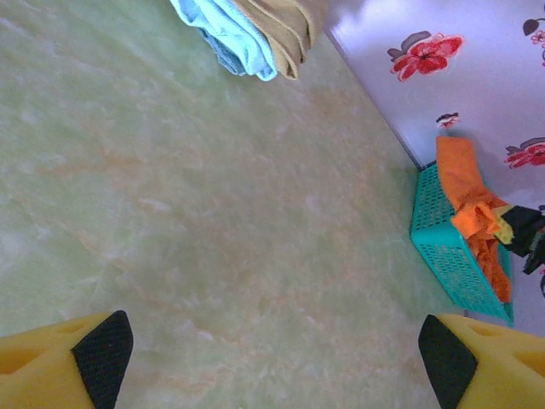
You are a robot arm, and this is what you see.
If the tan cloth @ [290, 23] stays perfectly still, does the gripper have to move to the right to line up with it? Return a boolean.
True
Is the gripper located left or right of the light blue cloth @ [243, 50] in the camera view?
right
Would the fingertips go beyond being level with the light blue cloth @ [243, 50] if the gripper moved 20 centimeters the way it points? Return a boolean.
False
